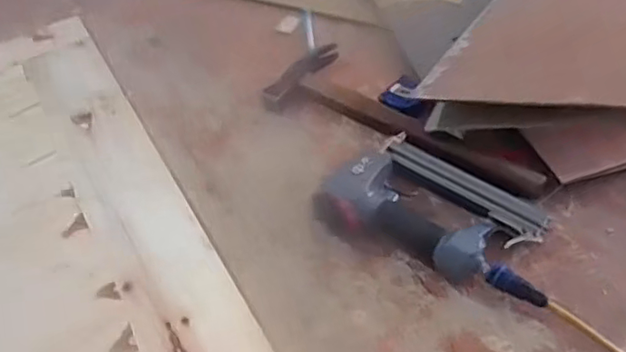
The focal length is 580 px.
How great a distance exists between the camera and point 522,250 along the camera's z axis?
0.656 m

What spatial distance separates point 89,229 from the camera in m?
0.712

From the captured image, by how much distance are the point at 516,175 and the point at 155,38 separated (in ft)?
2.035

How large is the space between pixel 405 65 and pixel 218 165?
311 mm

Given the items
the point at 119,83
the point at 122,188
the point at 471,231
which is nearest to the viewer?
the point at 471,231

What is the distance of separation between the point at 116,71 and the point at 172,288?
1.382 feet

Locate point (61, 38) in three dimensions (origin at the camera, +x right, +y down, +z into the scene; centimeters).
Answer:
(-42.0, -22.9, 96.8)

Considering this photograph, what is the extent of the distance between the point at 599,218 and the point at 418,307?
0.250 metres

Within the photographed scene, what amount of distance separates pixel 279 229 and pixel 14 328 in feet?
1.010

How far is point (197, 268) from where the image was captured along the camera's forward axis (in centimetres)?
65.8

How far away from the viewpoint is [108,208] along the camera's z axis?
733 mm

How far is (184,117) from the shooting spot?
0.842 m

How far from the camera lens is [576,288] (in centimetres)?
62.7

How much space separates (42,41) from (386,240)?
679 mm

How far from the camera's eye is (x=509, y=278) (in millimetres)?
607

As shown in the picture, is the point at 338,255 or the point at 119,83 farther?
the point at 119,83

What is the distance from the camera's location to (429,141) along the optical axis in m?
0.769

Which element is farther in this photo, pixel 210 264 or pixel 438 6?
pixel 438 6

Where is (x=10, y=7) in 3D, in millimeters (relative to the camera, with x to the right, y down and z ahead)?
(-564, -314, 1082)

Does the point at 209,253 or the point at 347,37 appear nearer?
the point at 209,253

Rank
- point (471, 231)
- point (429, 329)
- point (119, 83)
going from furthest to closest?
point (119, 83) > point (471, 231) > point (429, 329)

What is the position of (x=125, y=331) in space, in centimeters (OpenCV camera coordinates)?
(-20.0, 16.6, 61.8)

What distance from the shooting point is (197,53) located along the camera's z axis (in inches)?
36.70
